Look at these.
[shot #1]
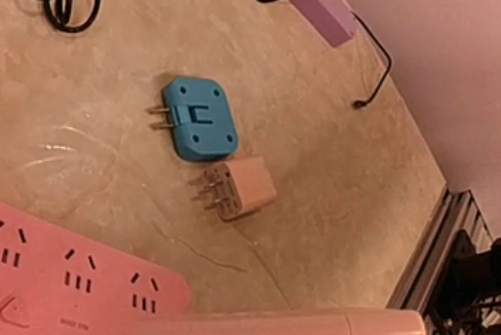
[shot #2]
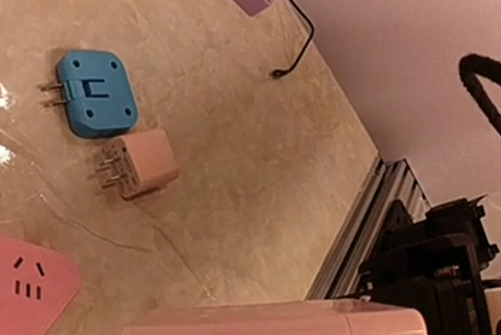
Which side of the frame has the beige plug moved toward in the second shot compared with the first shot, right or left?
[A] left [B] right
[A] left
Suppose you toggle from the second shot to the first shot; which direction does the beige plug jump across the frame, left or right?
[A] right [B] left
[A] right
